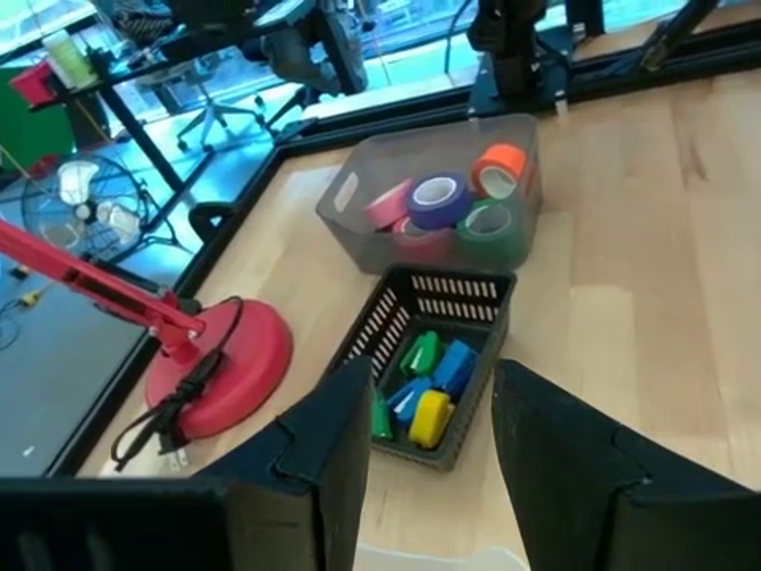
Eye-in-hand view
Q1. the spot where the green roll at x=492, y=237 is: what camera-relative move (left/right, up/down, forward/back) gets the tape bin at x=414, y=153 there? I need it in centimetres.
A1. right 6.1; down 10.4; back 11.2

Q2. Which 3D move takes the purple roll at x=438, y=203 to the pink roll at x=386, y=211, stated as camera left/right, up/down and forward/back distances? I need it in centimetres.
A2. left 4.8; down 0.0; forward 4.8

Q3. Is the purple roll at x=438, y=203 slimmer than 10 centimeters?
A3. Yep

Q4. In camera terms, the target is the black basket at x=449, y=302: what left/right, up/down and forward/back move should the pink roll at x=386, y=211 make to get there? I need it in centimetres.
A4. right 5.2; down 9.0; back 10.1

